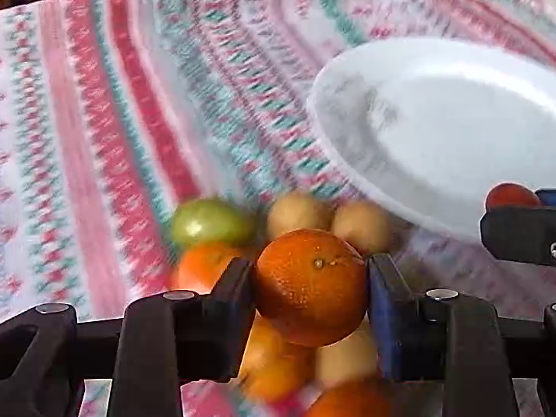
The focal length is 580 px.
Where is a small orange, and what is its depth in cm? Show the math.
Position in the image: (307, 276)
Edges: (310, 230), (310, 346)
Apparent span = 346 - 230 = 116 px
Real span ≈ 3.1 cm
Distance from the camera = focal length * real span / apparent span = 580 * 3.1 / 116 = 15.5 cm
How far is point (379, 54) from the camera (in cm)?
39.0
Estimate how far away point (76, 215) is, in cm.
25.5
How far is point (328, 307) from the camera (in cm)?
14.1
